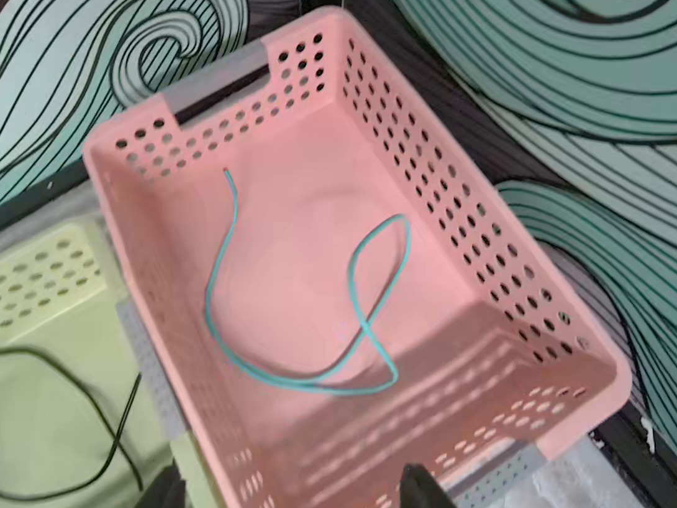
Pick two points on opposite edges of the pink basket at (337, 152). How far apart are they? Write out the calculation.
Real span ≈ 21.0 cm
Edges: (178, 397), (487, 182)
Span in pixels = √((487 − 178)² + (397 − 182)²) = 376 px
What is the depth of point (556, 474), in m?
0.27
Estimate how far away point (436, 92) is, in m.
0.34
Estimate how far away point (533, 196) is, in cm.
30.7
